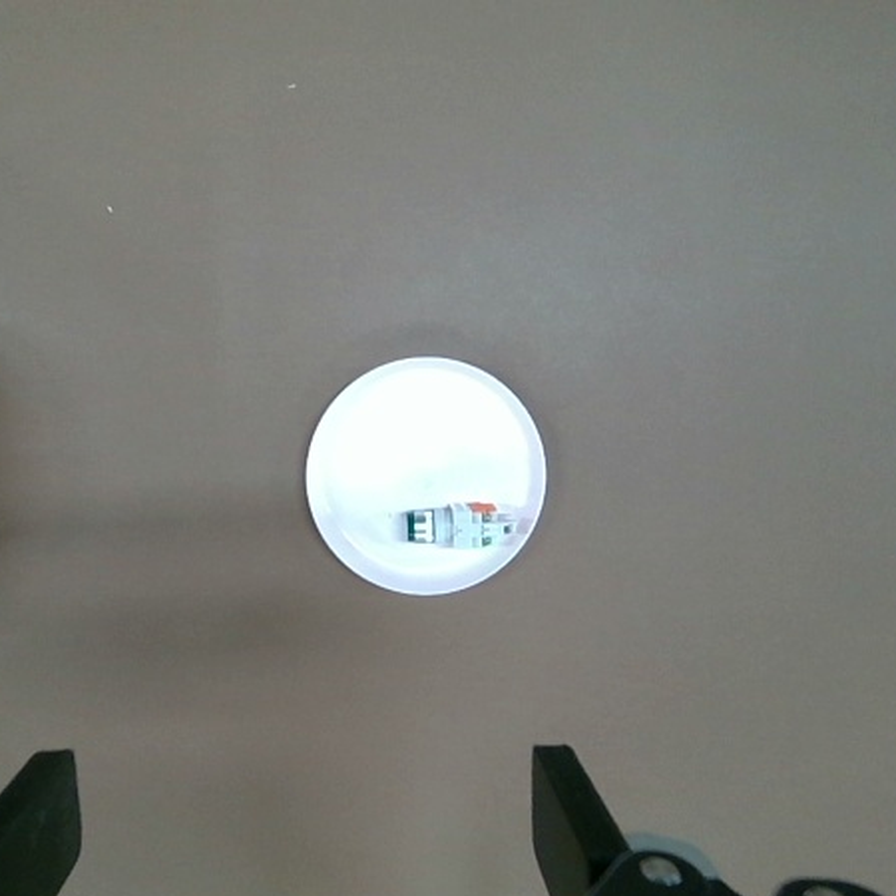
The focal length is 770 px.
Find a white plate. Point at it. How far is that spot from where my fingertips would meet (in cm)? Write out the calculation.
Where the fingertips would meet: pixel (306, 761), depth: about 16.4 cm
White plate: pixel (425, 433), depth: about 60.2 cm
Forward = object depth - fingertip depth = 60.2 - 16.4 = 43.8 cm
Right of the fingertips: about 6.4 cm
Down from the fingertips: about -9.7 cm
Straight-line distance = sqrt(forward^2 + right^2 + down^2) = sqrt(43.8^2 + 6.4^2 + (-9.7)^2) = 45.3 cm
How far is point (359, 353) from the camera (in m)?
0.60
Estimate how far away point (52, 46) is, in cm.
58.0
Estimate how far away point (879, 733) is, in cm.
62.6
